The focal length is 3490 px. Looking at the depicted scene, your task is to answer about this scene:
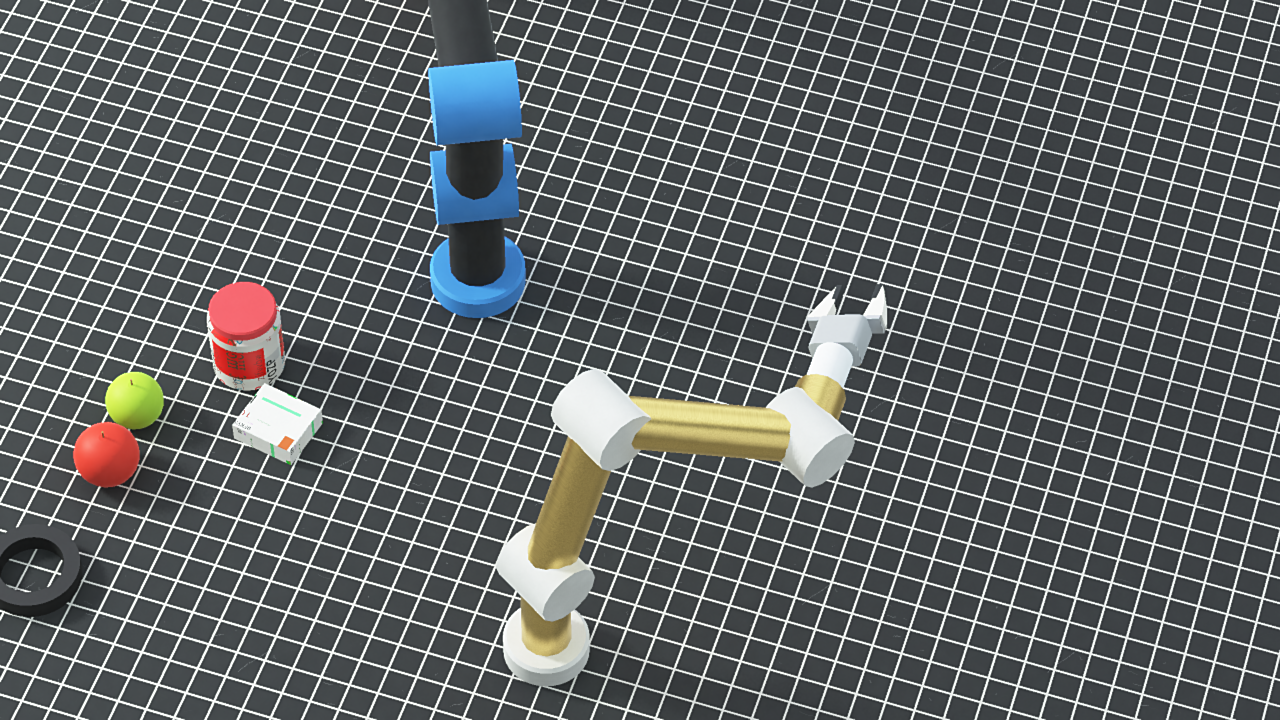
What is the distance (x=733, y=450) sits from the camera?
372.7cm

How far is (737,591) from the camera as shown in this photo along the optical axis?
4033 millimetres

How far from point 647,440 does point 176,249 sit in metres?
0.884

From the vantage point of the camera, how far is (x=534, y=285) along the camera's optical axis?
4.301m

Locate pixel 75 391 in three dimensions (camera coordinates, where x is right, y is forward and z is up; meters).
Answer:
(-0.678, 4.194, -0.038)

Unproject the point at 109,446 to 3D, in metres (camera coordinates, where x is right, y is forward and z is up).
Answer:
(-0.617, 4.061, -0.101)

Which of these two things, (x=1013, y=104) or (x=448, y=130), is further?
(x=1013, y=104)

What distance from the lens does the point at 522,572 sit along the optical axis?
12.541 feet

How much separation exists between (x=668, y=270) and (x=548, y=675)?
622mm

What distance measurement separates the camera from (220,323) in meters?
4.117

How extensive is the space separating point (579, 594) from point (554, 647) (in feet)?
0.341

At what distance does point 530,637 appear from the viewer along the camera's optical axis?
391.5 centimetres

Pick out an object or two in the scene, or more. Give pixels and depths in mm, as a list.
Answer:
- jar (245, 336): 4112 mm
- box (277, 424): 4133 mm

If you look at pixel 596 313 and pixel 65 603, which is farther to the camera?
pixel 596 313

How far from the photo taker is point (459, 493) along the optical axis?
4.111m

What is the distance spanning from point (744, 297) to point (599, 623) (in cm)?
50.8

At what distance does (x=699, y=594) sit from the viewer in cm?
403.0

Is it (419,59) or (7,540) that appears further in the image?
(419,59)
